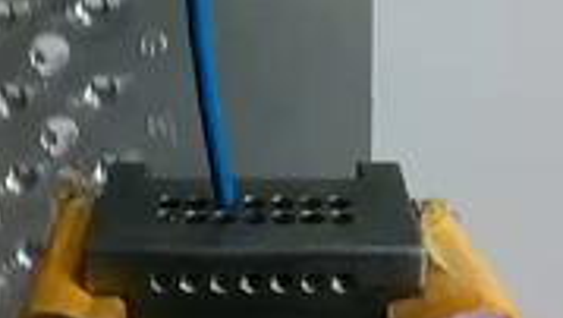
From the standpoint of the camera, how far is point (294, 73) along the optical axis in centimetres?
21.3

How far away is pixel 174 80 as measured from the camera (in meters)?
0.21

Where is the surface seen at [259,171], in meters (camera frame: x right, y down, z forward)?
(-0.005, 0.003, 0.223)

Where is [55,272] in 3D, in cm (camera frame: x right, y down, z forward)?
(-2.8, 1.4, 11.8)

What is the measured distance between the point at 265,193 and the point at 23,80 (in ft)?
0.32

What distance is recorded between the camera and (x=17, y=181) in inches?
8.42

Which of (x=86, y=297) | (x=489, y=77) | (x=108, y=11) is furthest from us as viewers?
(x=489, y=77)

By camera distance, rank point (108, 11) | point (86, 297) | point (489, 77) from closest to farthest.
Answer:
point (86, 297) < point (108, 11) < point (489, 77)

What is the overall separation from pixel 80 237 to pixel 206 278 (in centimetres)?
2.0

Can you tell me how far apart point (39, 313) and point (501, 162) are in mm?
170

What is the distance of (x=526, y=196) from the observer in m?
0.26

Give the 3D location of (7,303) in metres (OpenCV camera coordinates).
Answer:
(-0.066, 0.035, 0.227)

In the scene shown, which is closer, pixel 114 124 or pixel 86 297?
pixel 86 297

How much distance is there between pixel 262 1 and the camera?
0.20m

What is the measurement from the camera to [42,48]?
201 millimetres

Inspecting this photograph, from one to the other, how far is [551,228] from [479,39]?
0.195 feet

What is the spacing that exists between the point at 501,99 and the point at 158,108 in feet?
0.31

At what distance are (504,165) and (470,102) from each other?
2.1 centimetres

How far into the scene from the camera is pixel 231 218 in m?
0.12

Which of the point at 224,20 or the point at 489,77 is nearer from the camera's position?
the point at 224,20

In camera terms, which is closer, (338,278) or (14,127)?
(338,278)

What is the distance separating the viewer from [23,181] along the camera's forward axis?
0.703 feet

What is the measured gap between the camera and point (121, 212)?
0.399 ft
